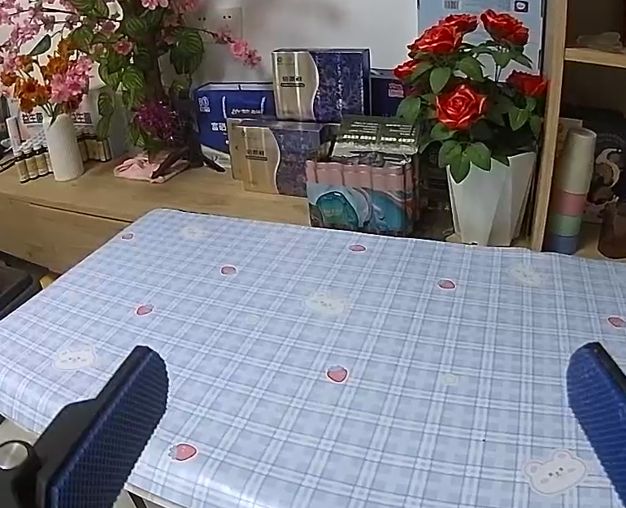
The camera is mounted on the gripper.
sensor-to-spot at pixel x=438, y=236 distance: 937 millimetres
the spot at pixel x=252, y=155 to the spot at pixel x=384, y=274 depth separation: 363 millimetres
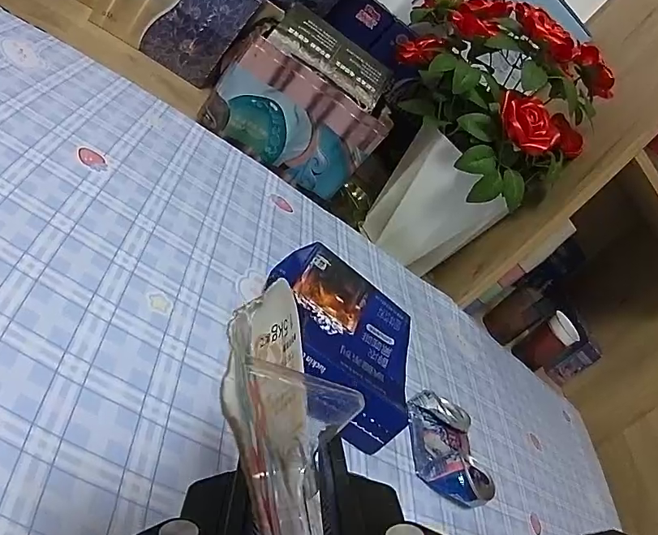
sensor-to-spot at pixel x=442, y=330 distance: 604 millimetres
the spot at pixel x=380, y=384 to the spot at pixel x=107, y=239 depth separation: 74 millimetres
